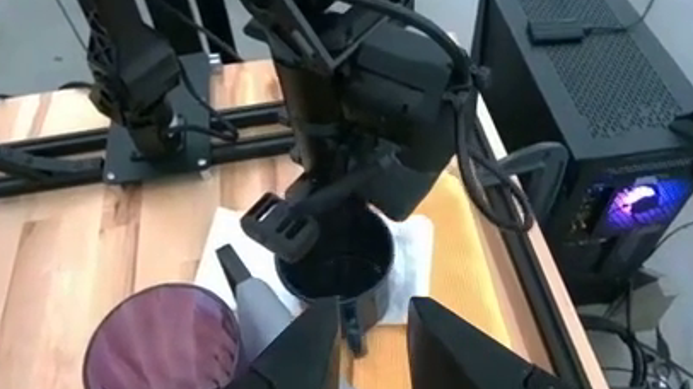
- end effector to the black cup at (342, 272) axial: 34.8 cm
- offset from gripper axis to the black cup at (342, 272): right: 0.1 cm, down: 15.6 cm
